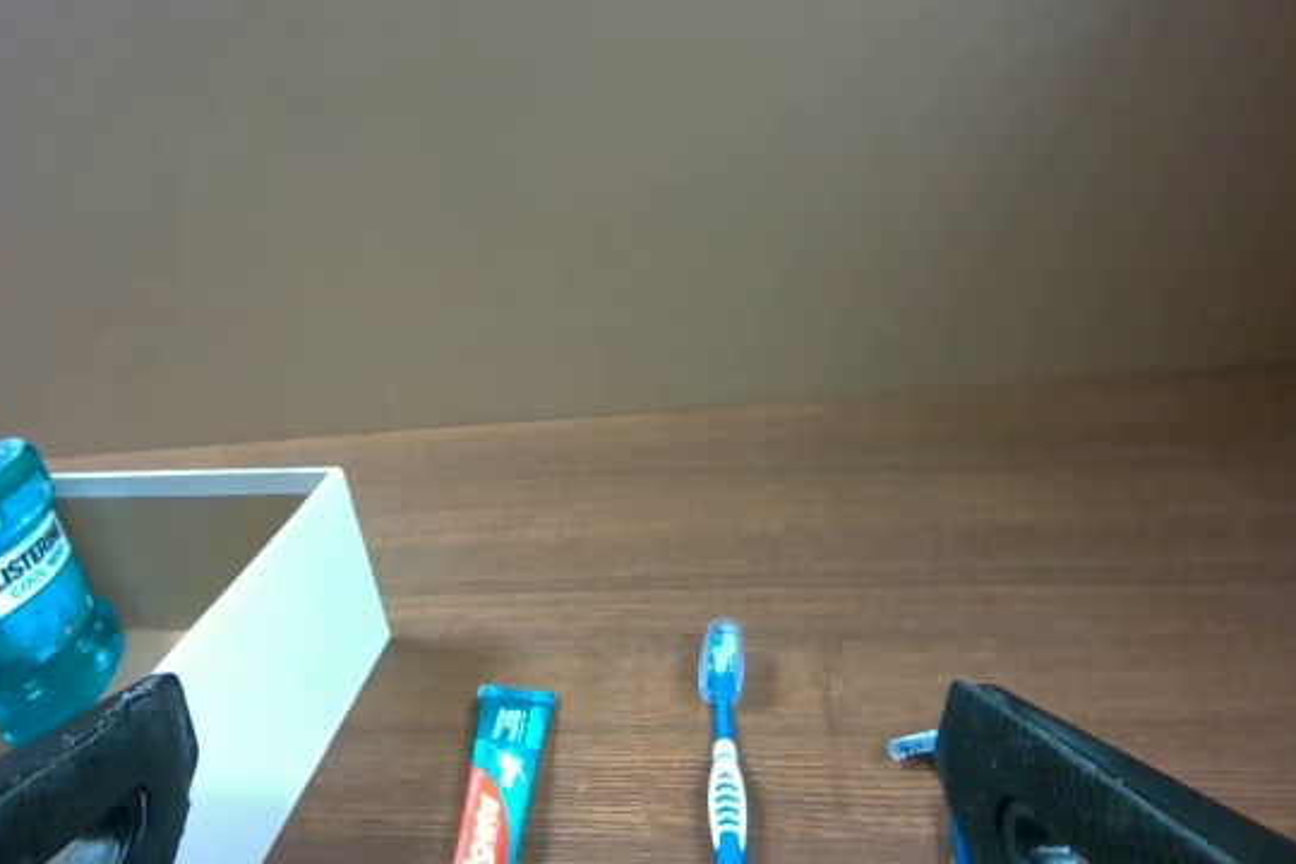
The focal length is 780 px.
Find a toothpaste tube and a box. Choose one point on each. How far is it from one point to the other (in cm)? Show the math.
Toothpaste tube: pixel (514, 709), depth: about 33.6 cm
Box: pixel (222, 553), depth: about 38.6 cm
Difference across the image: about 16.2 cm
Depth difference = 38.6 - 33.6 = 5.0 cm
Distance = sqrt(difference across the image^2 + depth difference^2) = sqrt(16.2^2 + 5.0^2) = 17.0 cm
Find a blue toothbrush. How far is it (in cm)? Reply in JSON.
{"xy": [723, 668], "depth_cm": 33.2}
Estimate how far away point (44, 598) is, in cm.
34.4
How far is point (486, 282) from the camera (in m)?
0.588
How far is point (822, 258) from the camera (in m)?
0.562
